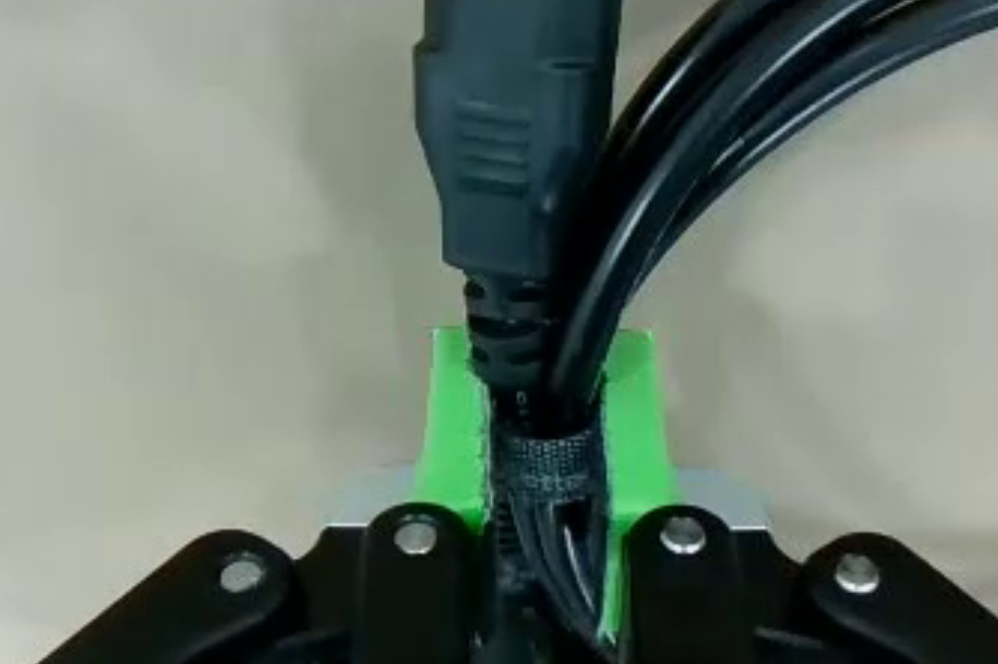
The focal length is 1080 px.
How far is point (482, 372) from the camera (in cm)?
13.7
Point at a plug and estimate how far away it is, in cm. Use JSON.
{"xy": [524, 82], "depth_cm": 11.6}
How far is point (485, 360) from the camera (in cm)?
13.6
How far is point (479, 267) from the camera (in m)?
0.128
